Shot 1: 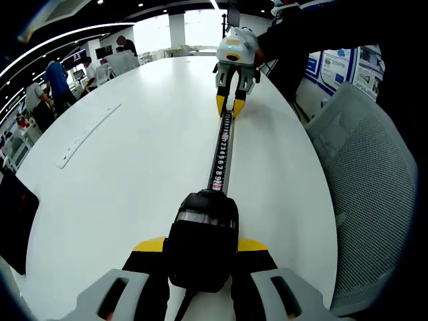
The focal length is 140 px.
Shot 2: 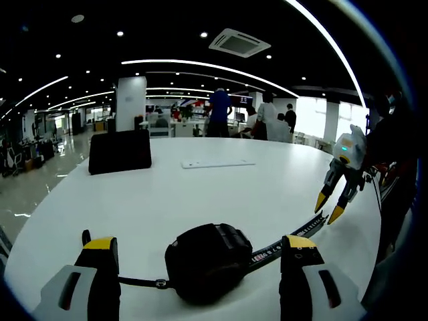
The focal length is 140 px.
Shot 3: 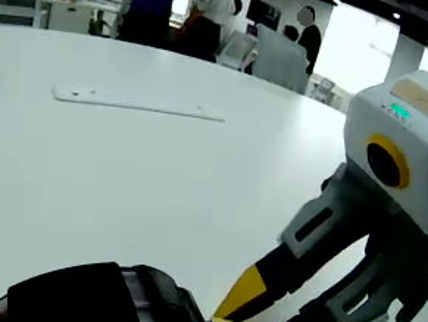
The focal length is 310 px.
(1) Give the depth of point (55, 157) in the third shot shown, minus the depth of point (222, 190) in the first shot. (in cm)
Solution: 8 cm.
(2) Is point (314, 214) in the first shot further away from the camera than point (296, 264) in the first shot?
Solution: Yes.
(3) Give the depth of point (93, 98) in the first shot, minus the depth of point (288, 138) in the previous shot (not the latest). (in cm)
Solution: -111 cm.
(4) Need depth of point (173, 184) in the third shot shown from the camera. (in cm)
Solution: 31 cm.
